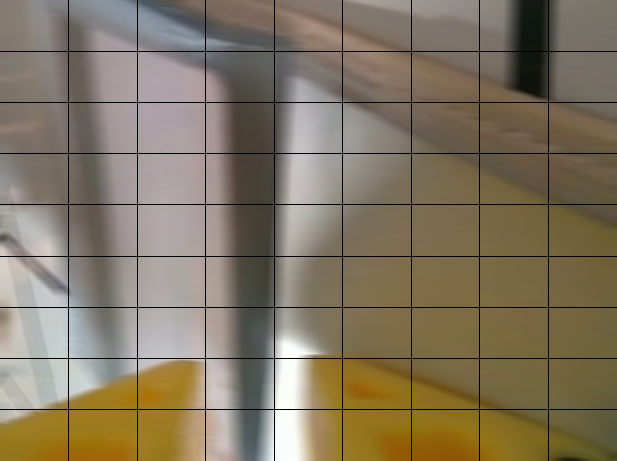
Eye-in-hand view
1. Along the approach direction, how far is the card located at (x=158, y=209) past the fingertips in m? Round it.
0.03
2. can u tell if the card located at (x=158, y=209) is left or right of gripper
left
